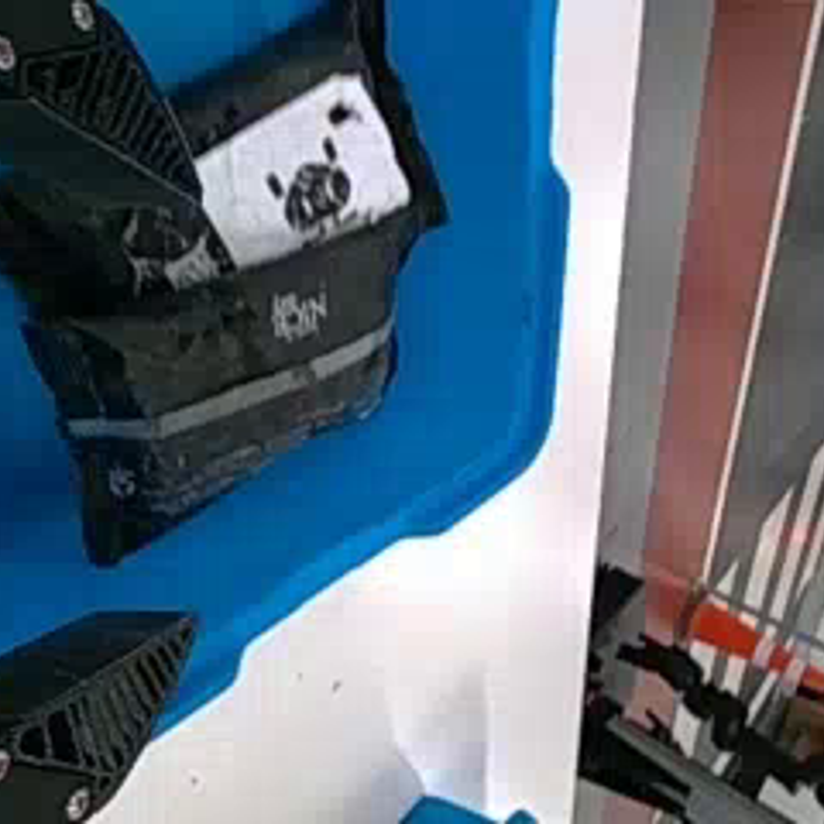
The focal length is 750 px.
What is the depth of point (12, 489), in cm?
22.9
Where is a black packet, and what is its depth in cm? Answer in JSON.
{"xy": [207, 365], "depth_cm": 21.3}
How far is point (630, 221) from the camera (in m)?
2.086
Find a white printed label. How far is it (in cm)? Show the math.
Pixel: (303, 180)
Edges: (268, 116), (332, 234)
Size in the image = √((332 - 268)² + (234 - 116)²) = 134 px
Actual size ≈ 4.0 cm
Depth = focal length × actual size / size in the image = 750 × 4.0 / 134 = 22.4 cm
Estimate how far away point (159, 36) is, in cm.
22.7
